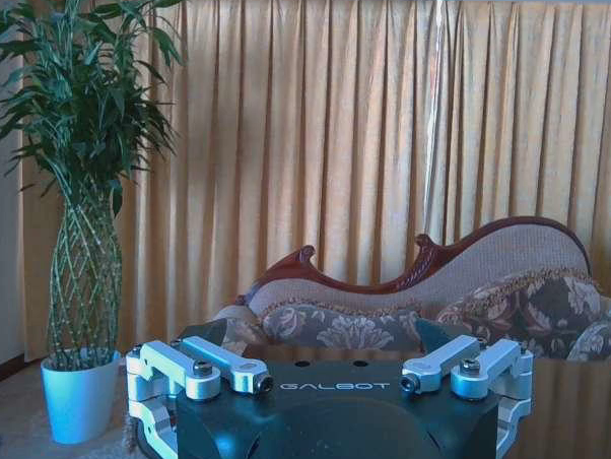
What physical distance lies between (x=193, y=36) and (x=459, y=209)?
1.957m

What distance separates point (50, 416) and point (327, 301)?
1354 mm

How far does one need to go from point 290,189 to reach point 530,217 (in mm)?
1316

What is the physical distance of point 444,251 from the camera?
1969 mm

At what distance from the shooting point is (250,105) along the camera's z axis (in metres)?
2.462

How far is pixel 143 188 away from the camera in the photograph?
2482 mm

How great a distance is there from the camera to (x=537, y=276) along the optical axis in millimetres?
1692

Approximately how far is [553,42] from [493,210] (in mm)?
1081

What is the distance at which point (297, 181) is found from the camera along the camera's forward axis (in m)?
2.485

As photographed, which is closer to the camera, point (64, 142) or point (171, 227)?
point (64, 142)

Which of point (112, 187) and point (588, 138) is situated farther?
point (588, 138)

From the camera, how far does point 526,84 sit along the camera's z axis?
2.468 m

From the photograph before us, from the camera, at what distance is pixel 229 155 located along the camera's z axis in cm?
248.2

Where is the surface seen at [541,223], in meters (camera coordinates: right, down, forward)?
(1.128, -0.026, 1.913)

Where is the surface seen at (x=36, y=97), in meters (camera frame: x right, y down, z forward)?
(-1.112, -0.543, 1.633)

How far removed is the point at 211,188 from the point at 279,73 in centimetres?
81.9

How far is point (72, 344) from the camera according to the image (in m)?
1.827

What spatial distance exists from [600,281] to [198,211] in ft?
8.300

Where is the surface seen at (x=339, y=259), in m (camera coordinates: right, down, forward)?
(0.209, 0.186, 2.484)

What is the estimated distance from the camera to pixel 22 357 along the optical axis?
2.520 metres

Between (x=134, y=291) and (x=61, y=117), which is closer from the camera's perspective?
(x=61, y=117)
